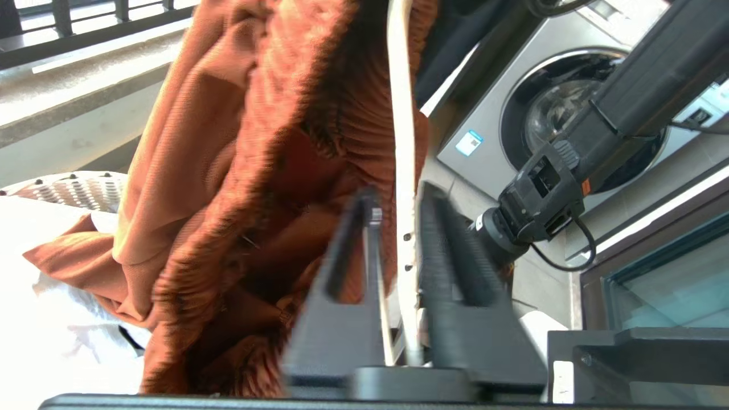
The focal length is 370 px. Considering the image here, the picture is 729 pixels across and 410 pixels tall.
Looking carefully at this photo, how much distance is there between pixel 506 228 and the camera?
475 mm
